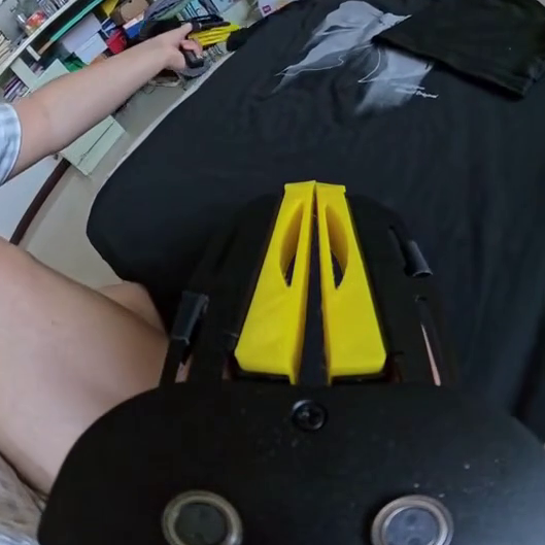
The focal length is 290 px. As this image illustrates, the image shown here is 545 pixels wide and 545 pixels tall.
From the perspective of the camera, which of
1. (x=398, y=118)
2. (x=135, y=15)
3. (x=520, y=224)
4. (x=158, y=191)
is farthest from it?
(x=135, y=15)

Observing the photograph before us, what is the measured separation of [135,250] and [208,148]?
0.689ft

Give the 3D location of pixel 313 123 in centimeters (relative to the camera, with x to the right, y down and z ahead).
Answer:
(5.7, -21.5, 38.1)

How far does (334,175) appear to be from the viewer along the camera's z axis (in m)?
0.334

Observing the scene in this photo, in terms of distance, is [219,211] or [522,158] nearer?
[522,158]

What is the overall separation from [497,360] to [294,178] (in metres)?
0.306

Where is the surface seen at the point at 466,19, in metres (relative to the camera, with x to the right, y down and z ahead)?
(0.347, -0.439, 0.306)

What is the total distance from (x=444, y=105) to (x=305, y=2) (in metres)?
0.626

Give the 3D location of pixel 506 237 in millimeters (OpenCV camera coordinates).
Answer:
(225, -20, 224)

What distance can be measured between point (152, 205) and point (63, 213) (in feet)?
9.440

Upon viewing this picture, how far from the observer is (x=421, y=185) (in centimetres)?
28.0

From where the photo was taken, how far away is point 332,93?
1.276 ft

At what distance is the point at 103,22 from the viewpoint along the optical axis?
206.4 cm

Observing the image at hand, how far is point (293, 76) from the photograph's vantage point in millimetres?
450

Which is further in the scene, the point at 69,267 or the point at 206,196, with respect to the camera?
the point at 69,267

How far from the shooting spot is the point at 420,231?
0.269 metres

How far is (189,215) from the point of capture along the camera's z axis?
42.4cm

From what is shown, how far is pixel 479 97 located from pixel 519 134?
0.083m

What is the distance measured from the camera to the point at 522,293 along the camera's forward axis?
0.206 meters

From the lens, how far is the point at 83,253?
212.4 cm

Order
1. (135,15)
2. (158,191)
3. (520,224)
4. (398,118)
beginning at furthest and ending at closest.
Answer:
(135,15) → (158,191) → (398,118) → (520,224)

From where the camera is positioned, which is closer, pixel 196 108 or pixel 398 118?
pixel 398 118

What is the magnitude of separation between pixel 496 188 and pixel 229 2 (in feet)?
12.364
